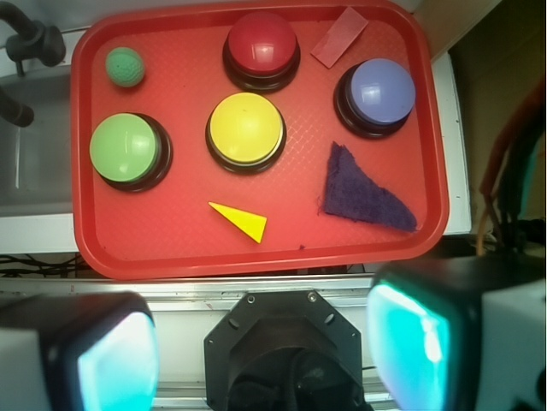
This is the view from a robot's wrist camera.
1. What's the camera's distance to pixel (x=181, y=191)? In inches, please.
About 12.2 in
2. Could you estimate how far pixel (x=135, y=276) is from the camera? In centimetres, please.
About 29.0 cm
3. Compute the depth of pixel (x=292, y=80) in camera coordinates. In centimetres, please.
About 31.6 cm
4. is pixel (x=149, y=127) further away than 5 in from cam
Yes
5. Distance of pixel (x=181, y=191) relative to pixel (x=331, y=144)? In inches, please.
About 6.9 in
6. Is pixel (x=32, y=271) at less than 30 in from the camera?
Yes
